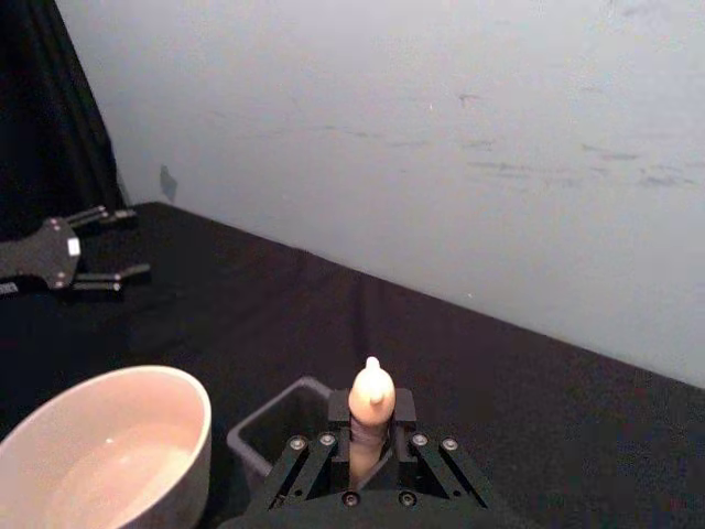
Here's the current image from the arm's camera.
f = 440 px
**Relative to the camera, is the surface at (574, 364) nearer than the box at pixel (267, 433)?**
No

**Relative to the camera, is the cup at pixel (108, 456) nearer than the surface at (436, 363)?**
Yes

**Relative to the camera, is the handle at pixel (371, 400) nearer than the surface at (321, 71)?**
Yes

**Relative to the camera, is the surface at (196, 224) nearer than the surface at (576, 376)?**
No

